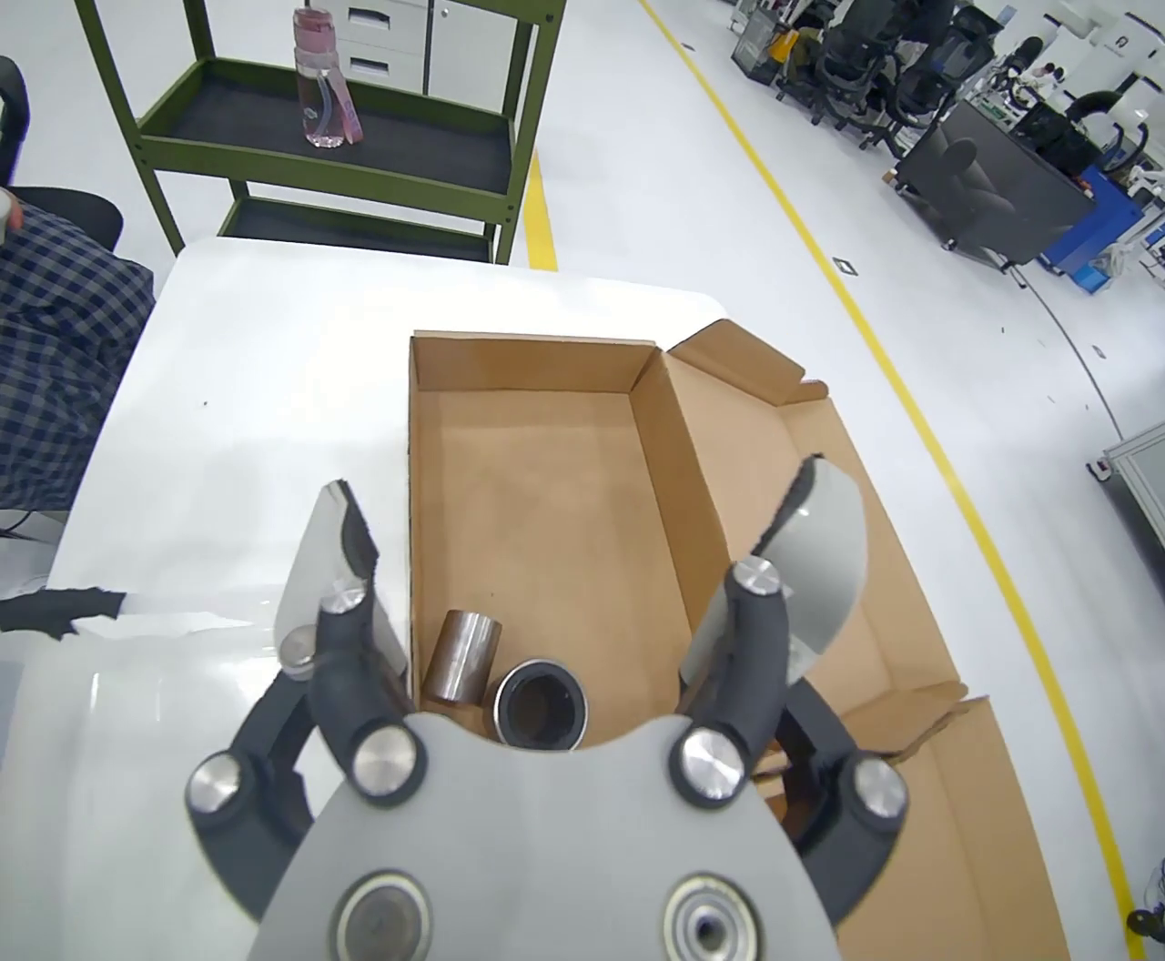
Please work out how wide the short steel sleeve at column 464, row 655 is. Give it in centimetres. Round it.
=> 4
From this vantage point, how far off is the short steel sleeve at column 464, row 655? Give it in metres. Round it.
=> 0.26
